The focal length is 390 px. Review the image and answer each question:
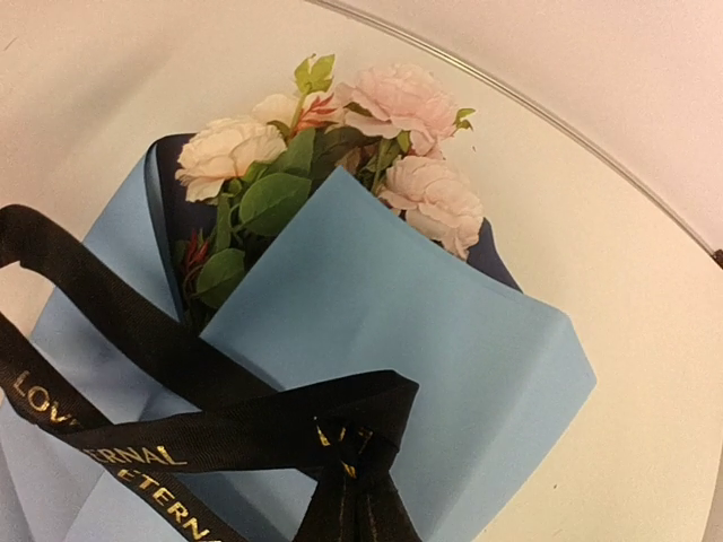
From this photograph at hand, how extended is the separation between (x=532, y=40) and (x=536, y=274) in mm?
254

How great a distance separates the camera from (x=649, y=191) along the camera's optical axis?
0.41 metres

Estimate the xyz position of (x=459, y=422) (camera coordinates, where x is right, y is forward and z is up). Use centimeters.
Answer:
(4.8, 16.3, -6.8)

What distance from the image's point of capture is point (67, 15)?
0.27 meters

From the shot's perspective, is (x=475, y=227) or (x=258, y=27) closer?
(x=475, y=227)

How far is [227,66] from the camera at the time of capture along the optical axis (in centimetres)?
28.9

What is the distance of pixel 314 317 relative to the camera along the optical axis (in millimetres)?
171

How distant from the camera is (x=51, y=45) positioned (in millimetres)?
257

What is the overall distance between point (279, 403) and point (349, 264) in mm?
94

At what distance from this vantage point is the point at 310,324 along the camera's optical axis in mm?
169

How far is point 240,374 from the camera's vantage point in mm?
155

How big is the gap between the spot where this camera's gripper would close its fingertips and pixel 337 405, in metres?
0.02

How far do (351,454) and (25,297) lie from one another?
0.812ft

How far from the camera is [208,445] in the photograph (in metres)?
0.10

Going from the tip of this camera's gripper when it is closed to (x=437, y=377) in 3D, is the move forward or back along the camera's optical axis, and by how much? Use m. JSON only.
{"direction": "forward", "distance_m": 0.074}

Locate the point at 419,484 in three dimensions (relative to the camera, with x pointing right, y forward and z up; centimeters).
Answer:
(2.9, 15.3, -9.4)

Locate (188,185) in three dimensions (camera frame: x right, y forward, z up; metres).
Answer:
(-0.093, 0.203, 0.049)

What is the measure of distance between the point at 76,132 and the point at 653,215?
23.61 inches

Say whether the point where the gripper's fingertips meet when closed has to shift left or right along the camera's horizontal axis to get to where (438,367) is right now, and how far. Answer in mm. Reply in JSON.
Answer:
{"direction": "right", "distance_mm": 36}

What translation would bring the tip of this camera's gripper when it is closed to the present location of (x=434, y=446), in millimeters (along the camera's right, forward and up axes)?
(34, 66, -27)

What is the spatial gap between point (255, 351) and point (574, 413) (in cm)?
17.7

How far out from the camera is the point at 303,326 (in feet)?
0.55

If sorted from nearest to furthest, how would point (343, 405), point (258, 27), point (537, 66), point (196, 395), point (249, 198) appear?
1. point (343, 405)
2. point (196, 395)
3. point (249, 198)
4. point (258, 27)
5. point (537, 66)

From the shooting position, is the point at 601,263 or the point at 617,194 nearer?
the point at 601,263

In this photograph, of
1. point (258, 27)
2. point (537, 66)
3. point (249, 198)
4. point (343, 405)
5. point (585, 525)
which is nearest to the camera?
point (343, 405)

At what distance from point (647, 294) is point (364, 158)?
0.33 meters

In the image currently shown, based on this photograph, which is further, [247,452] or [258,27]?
[258,27]
